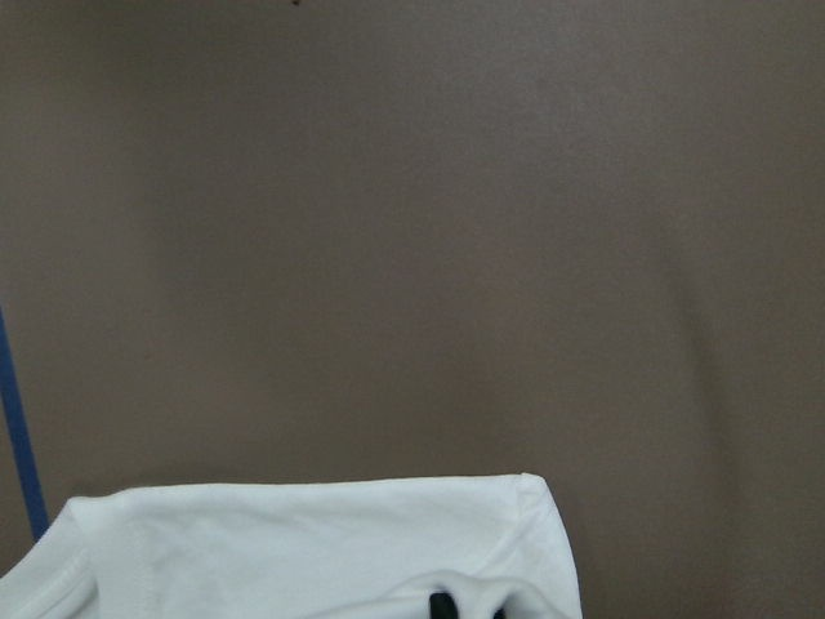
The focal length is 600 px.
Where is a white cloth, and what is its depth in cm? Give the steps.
Pixel: (353, 548)
Opposite edges: (34, 546), (569, 546)
Span in pixels = 569 - 34 = 535 px
Actual span: about 23.7 cm
Depth = focal length * actual span / span in pixels = 600 * 23.7 / 535 = 26.6 cm
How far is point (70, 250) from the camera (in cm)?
28.1
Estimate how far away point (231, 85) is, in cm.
27.2
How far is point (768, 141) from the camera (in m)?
0.233
